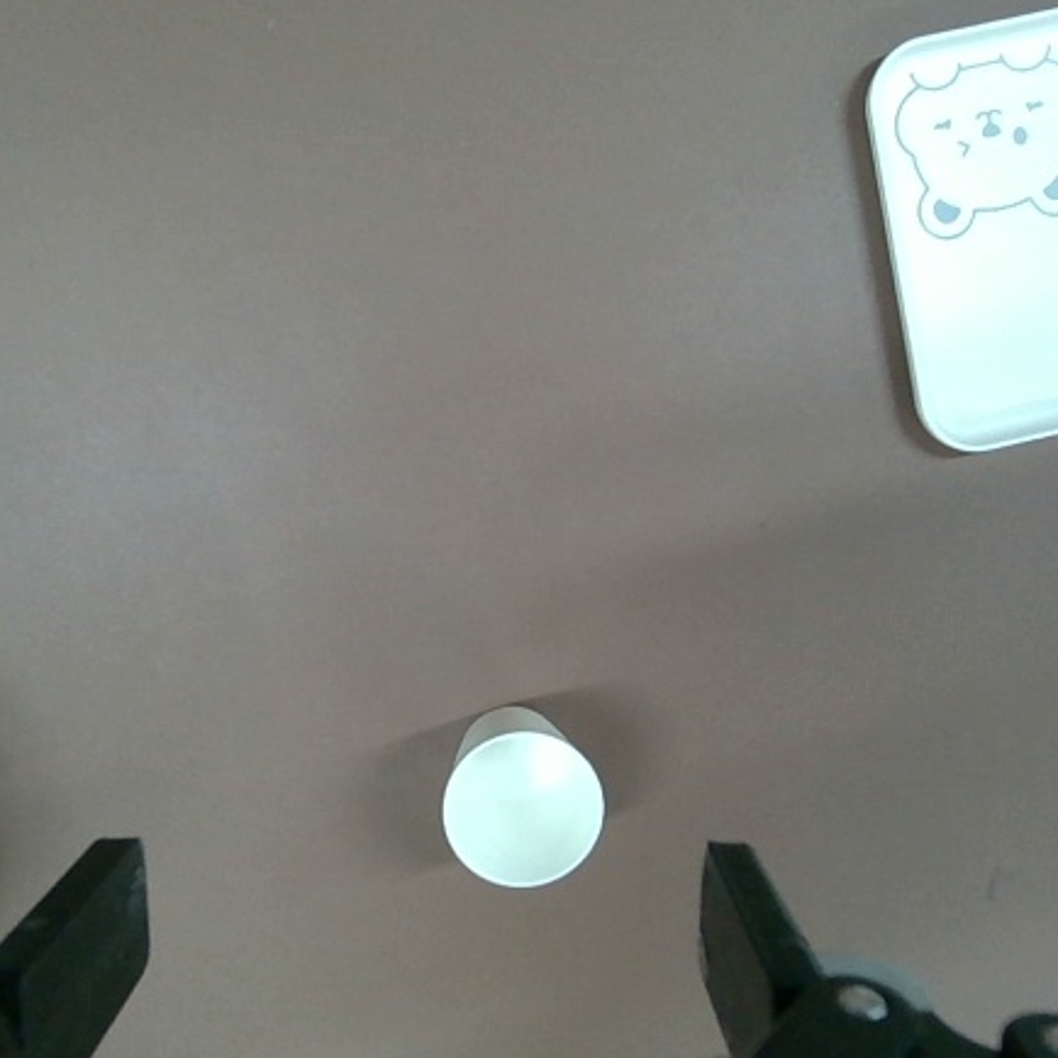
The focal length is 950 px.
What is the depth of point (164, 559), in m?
0.514
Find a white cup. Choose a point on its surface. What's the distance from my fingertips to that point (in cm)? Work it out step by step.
Where the fingertips would meet: pixel (423, 894), depth: about 16.4 cm
White cup: pixel (520, 800), depth: about 45.0 cm
Ahead = object depth - fingertip depth = 45.0 - 16.4 = 28.6 cm
Right of the fingertips: about 2.8 cm
Down from the fingertips: about 6.3 cm
Distance = sqrt(ahead^2 + right^2 + down^2) = sqrt(28.6^2 + 2.8^2 + 6.3^2) = 29.4 cm
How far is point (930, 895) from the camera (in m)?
0.551
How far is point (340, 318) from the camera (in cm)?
50.5
